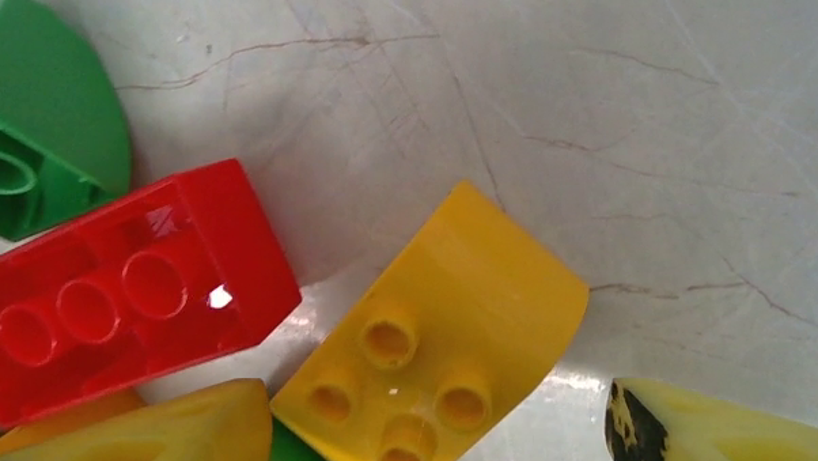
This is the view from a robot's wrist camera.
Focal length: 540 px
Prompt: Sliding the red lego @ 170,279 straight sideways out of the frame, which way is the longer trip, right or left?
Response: right

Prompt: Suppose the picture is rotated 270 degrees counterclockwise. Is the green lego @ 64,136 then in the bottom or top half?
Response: top

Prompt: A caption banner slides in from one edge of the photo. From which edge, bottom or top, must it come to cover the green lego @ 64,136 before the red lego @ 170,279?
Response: top

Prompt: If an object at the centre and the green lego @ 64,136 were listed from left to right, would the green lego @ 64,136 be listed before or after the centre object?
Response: before

